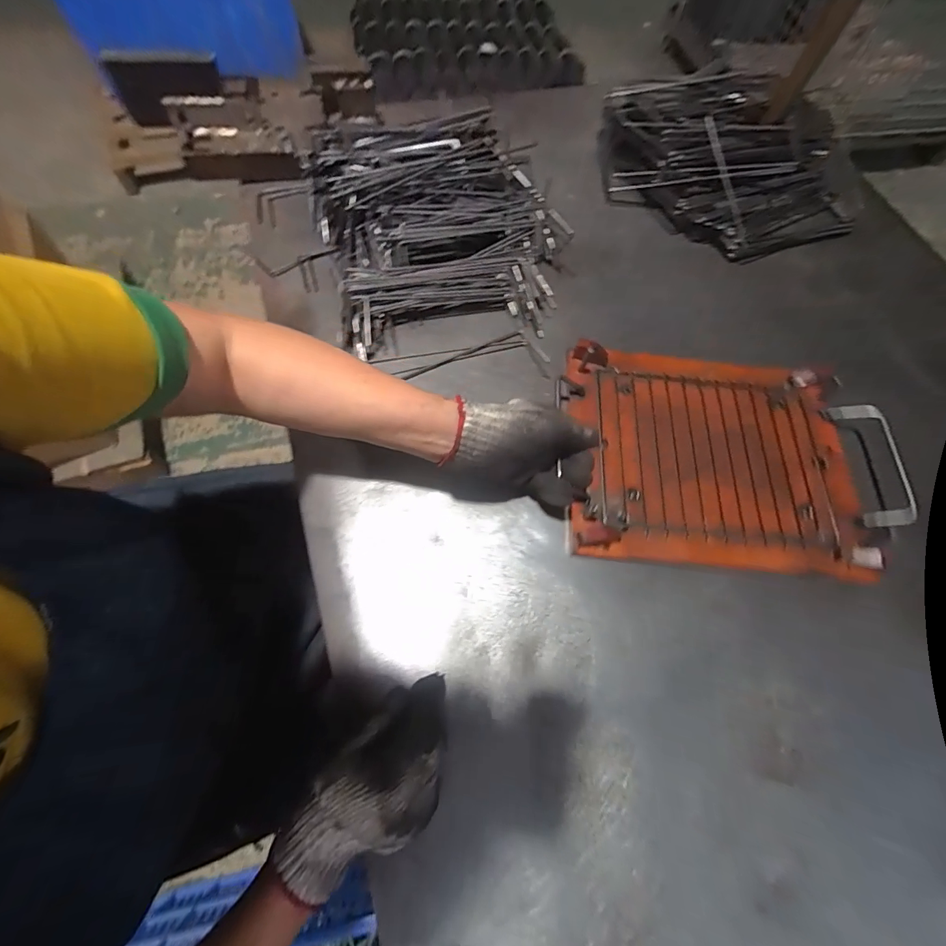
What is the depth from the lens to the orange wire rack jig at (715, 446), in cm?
44.9
